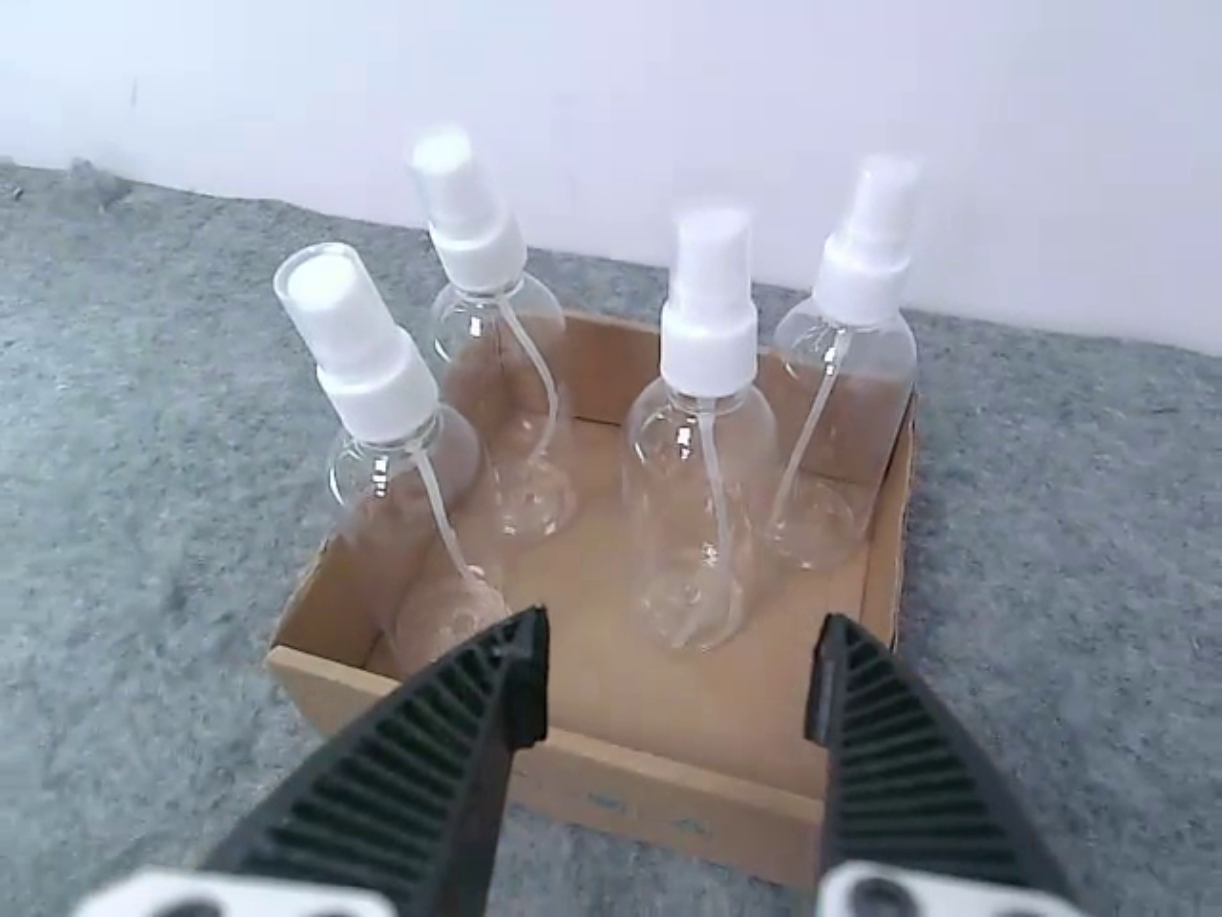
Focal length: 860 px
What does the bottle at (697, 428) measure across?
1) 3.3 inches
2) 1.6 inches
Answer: 2)
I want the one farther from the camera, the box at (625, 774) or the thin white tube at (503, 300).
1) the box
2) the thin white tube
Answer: 2)
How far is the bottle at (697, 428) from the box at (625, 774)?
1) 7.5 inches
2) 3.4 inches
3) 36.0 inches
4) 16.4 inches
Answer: 2)
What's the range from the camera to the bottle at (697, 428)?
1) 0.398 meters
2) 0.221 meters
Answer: 2)
